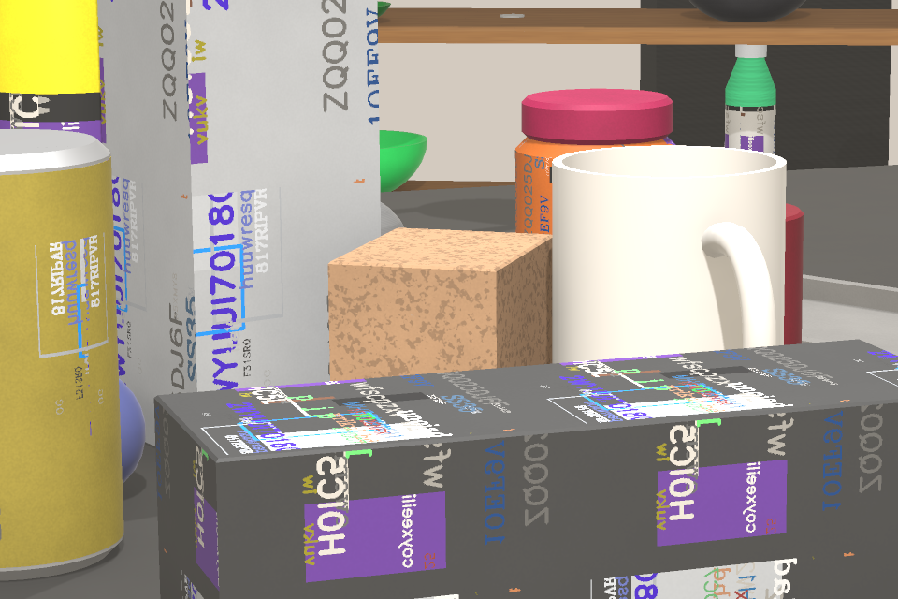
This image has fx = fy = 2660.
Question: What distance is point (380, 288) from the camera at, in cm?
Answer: 84.2

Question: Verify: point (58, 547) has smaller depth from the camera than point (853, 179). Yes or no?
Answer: Yes.

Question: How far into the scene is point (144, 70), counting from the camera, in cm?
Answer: 88.1

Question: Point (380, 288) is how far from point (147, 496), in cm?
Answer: 9.9

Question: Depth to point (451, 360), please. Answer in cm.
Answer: 84.0

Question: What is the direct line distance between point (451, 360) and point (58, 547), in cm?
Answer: 14.8

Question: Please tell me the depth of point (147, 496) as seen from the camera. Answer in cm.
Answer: 84.6

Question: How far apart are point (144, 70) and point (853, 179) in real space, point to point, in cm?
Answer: 70.1

